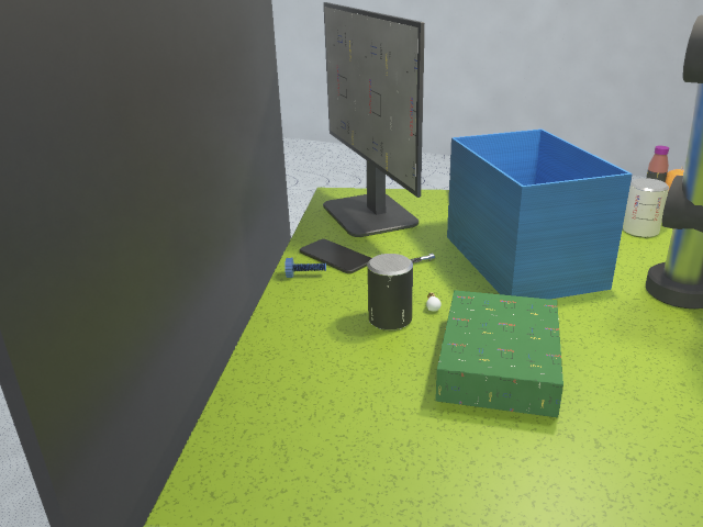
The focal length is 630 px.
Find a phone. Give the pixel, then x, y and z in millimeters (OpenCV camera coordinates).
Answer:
(335, 256), at (-32, -14, 1269)

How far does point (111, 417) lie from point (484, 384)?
484 mm

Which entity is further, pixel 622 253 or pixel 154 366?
pixel 622 253

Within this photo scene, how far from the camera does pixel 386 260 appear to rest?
1019mm

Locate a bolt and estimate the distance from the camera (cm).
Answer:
(301,268), 119.9 cm

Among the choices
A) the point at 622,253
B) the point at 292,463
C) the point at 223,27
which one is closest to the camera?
the point at 292,463

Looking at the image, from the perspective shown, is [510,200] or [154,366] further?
[510,200]

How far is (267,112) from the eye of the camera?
57.71 inches

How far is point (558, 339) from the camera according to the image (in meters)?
0.897

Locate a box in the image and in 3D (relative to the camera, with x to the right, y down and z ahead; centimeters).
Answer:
(501, 354), at (20.9, 12.6, 87.1)

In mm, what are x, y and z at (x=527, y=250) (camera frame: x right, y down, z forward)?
(297, -21, 1050)

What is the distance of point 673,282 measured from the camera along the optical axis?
107.7 centimetres

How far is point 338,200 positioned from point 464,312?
0.648 metres

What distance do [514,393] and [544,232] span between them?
0.325 metres

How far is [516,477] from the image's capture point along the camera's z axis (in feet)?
2.440

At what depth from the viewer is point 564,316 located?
3.464ft

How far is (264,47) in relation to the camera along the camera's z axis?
1421 mm

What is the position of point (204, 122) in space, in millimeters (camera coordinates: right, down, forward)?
(-250, -241, 1074)

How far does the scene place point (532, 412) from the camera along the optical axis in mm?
839

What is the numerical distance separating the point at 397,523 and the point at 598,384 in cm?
38.1
